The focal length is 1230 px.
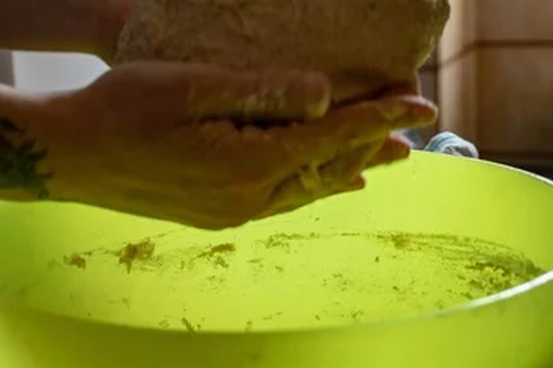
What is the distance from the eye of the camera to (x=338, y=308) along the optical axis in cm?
75

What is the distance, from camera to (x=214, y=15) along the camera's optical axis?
1.93 ft

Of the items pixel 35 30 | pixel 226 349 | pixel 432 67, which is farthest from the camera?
pixel 432 67

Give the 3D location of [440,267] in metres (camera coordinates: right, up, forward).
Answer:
(0.10, -0.05, 0.73)

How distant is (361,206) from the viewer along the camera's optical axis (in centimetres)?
74

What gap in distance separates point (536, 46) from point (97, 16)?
68.1 inches

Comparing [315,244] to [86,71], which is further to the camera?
[86,71]

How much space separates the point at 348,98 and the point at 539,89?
6.10ft

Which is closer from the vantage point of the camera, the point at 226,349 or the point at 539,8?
the point at 226,349

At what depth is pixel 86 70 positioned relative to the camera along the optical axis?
4.95 ft

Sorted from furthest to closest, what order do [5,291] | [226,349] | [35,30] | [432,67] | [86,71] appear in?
[432,67], [86,71], [35,30], [5,291], [226,349]

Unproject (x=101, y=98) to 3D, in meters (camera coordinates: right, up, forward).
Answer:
(-0.07, 0.04, 0.52)

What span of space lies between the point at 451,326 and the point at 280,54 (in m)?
0.16

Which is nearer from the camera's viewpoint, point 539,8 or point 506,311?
point 506,311

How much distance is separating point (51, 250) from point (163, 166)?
180 millimetres

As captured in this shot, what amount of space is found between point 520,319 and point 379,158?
0.12 m

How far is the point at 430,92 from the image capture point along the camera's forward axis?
2223 mm

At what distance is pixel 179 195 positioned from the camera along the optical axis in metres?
0.54

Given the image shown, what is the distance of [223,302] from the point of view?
0.73 meters

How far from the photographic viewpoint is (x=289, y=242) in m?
0.75

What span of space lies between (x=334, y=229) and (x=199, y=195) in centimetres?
23

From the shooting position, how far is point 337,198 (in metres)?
0.74

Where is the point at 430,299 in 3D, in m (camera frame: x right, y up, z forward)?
(0.09, -0.07, 0.74)
